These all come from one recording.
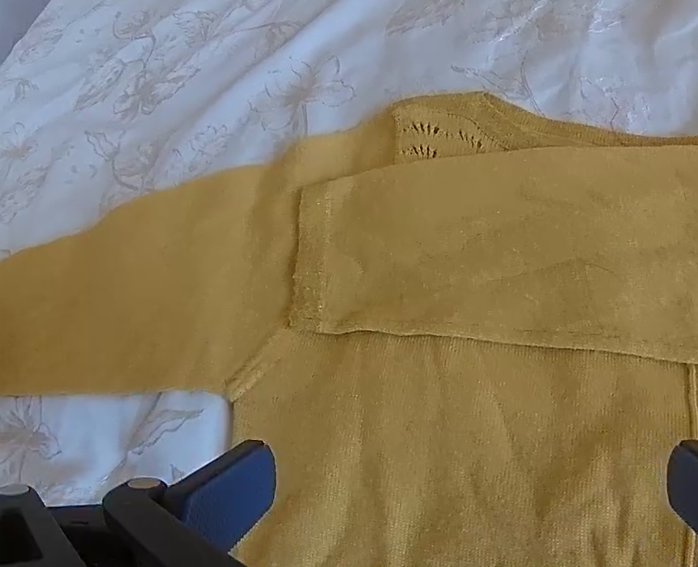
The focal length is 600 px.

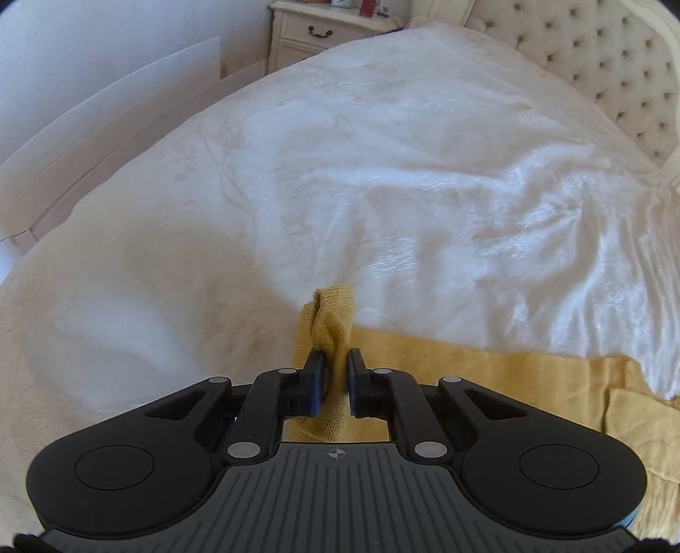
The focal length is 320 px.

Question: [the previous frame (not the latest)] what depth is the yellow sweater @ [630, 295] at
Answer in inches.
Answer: 9.0

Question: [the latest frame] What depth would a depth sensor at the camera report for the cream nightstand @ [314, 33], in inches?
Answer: 40.9

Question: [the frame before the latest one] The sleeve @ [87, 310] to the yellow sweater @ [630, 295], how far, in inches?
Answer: 12.1

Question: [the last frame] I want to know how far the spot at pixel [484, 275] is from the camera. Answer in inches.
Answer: 11.1

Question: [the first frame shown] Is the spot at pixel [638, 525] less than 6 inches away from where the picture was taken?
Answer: no

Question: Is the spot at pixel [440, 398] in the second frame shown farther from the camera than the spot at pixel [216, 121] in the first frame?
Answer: no

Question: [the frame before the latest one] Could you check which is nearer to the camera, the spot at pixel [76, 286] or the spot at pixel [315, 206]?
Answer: spot at pixel [315, 206]

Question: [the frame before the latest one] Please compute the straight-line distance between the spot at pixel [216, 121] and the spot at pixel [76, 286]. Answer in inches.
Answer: 5.6

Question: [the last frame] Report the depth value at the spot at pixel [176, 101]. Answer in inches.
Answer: 34.9

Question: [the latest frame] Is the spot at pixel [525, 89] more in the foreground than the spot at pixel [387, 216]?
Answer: no

